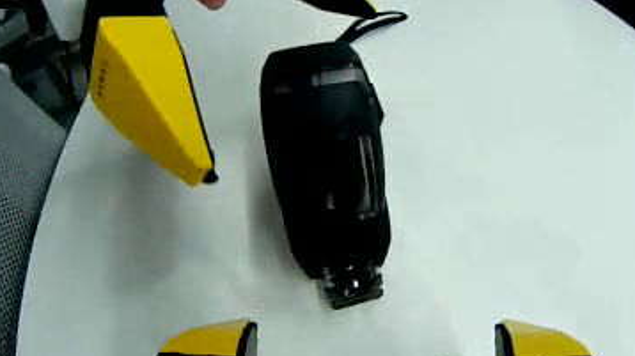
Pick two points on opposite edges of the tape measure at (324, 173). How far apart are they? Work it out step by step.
Actual size ≈ 10.5 cm
Edges: (317, 279), (334, 40)
Size in pixels = √((334 - 317)² + (279 - 40)²) = 240 px
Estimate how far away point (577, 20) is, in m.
0.341
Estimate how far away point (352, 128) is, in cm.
13.3
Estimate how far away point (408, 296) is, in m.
0.163
